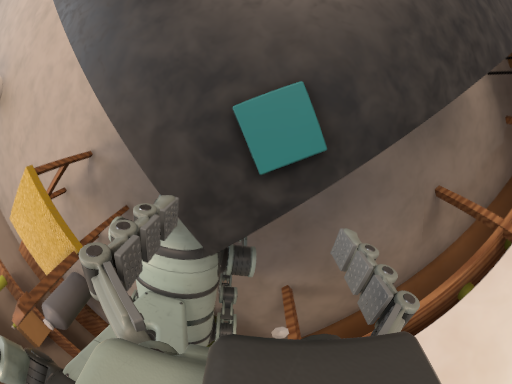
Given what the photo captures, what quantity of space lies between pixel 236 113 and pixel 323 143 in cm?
10.6

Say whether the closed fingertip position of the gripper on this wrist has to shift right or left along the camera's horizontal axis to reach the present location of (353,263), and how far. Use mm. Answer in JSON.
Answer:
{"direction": "right", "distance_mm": 58}

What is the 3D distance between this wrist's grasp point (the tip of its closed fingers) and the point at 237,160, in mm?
130

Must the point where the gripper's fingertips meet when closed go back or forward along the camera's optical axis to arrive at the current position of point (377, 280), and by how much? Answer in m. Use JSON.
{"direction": "back", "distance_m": 0.056}

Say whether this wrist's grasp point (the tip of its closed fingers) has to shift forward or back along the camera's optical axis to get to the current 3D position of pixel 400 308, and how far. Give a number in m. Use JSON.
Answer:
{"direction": "back", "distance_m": 0.076}

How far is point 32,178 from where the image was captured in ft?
1.750

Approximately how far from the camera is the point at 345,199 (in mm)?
1075

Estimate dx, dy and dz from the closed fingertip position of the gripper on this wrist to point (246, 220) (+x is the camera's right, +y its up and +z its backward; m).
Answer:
(-0.015, -0.013, -0.136)

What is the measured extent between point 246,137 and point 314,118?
8.1cm

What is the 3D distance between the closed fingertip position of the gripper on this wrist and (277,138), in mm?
125

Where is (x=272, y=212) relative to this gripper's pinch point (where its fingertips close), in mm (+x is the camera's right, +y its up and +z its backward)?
(19, -2, -133)

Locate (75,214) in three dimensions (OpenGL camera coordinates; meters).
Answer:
(-1.259, -0.157, -1.117)

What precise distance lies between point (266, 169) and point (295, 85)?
4.06 inches

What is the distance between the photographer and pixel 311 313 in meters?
1.358

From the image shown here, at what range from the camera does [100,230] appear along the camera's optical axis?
2.688 feet

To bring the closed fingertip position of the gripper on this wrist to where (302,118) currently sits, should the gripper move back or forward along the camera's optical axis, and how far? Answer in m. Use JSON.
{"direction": "forward", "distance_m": 0.081}

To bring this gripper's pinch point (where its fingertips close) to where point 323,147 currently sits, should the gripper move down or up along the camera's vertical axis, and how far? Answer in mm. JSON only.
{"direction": "up", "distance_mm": 77}

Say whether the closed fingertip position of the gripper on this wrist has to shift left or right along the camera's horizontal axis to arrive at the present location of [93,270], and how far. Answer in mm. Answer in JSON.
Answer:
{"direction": "left", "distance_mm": 66}

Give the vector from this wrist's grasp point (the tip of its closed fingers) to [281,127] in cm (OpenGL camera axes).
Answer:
(2.6, 9.8, -8.5)

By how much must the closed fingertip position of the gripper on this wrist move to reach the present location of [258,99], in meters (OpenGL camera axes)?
(0.001, 0.128, -0.075)
